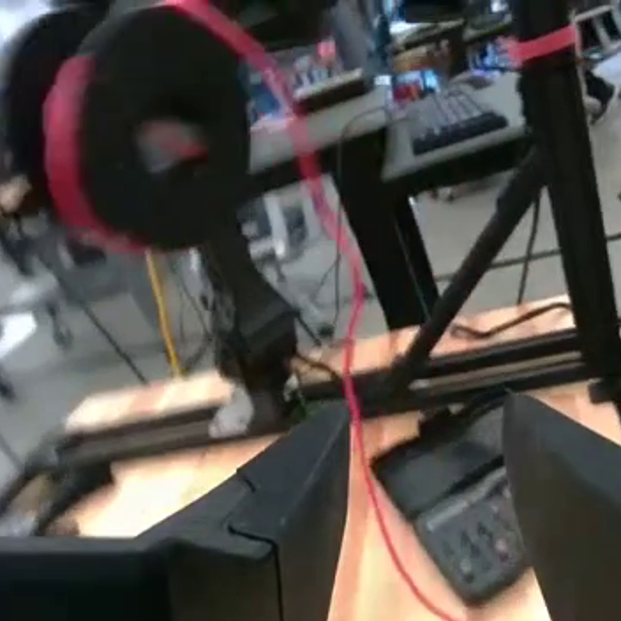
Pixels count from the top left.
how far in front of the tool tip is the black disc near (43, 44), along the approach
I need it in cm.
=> 17.6cm.
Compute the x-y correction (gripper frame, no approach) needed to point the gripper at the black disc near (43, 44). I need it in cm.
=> Left: 15.9cm and up: 8.5cm.
